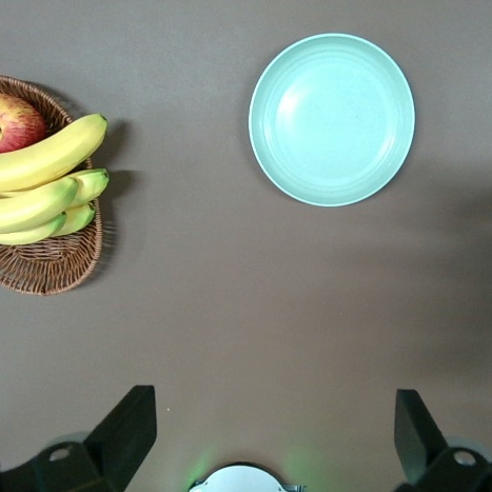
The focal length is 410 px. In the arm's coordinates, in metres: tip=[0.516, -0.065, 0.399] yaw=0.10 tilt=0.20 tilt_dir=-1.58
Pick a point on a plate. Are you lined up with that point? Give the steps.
Plate: pixel (332, 111)
Where the gripper would land: (299, 219)
Error right in the picture ≈ 0.044 m
Error up in the picture ≈ 0.137 m
Picture right, in the arm's axes = (cos(yaw), sin(yaw)) = (cos(0.10), sin(0.10)) = (0.995, 0.100)
Picture up, in the arm's axes = (-sin(yaw), cos(yaw)) = (-0.100, 0.995)
Move = error right × picture right + error up × picture up = 0.044 × (0.995, 0.100) + 0.137 × (-0.100, 0.995) = (0.030, 0.141) m
Target = tip + move = (0.516, -0.065) + (0.030, 0.141) = (0.546, 0.076) m
Length of the move = √(0.030² + 0.141²) = 0.144 m
Lined up (within 0.02 m)? 0.144 ≥ 0.02, so no
